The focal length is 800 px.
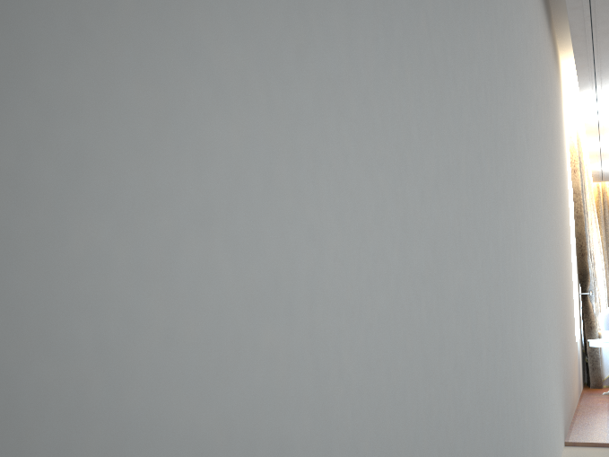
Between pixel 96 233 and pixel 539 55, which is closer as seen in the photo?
pixel 96 233

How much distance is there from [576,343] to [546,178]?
452 centimetres

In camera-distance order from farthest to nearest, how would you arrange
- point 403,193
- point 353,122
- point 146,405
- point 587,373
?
1. point 587,373
2. point 403,193
3. point 353,122
4. point 146,405

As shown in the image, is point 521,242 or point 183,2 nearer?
point 183,2

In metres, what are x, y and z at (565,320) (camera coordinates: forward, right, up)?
(8.37, 2.79, -0.98)

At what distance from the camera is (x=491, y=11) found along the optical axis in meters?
3.79

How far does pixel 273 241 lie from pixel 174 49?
35 cm

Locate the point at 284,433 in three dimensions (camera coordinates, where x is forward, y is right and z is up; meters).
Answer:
(1.19, -0.03, -0.31)

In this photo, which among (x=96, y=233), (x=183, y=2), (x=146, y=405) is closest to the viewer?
(x=96, y=233)

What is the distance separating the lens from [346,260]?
151 cm

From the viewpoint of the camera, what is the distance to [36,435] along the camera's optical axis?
69cm

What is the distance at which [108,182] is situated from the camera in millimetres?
813

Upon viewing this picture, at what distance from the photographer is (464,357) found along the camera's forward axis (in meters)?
2.62

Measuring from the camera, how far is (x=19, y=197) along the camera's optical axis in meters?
0.69

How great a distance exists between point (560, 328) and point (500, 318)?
4277mm

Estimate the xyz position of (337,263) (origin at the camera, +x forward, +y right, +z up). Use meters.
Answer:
(1.46, 0.06, -0.06)

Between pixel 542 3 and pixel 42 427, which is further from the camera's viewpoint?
pixel 542 3

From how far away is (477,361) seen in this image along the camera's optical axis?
287 centimetres

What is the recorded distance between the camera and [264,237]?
1160 millimetres

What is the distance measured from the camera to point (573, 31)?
26.5 ft

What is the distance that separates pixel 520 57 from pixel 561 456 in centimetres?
354

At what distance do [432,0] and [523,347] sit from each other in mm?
2477

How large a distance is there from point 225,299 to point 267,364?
0.16 meters
